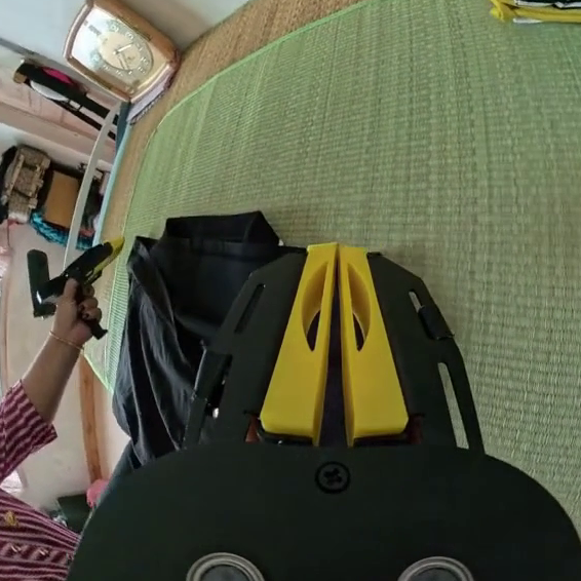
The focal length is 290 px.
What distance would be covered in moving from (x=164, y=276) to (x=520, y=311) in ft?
1.37

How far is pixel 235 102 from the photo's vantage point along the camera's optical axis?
1.239ft

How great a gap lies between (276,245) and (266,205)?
0.224ft

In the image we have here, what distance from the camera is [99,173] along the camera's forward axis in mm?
1666

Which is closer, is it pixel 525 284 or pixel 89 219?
pixel 525 284

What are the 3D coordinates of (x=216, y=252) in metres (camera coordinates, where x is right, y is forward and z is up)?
(-0.088, 0.332, 0.044)

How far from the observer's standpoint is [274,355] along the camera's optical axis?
78 millimetres

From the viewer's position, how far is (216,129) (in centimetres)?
40.0

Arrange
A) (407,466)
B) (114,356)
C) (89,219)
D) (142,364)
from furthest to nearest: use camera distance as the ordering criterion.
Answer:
(89,219)
(114,356)
(142,364)
(407,466)

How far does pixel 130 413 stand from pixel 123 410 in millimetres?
27

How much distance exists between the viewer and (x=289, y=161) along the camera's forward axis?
28.9cm

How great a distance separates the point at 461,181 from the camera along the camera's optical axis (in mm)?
173

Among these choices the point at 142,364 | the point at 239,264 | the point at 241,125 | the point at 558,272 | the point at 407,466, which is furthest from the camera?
the point at 142,364

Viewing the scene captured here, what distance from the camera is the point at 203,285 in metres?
0.34

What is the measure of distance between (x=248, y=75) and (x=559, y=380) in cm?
51.6

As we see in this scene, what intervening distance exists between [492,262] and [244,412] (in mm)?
175

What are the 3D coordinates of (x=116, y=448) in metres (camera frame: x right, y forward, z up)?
(-1.542, 2.093, -1.392)

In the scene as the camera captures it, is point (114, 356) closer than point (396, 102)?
No

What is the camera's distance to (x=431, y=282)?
185 millimetres

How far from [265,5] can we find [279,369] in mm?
637

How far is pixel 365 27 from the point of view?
9.25 inches

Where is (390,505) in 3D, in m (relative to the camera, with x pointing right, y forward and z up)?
(0.017, 0.043, -0.040)
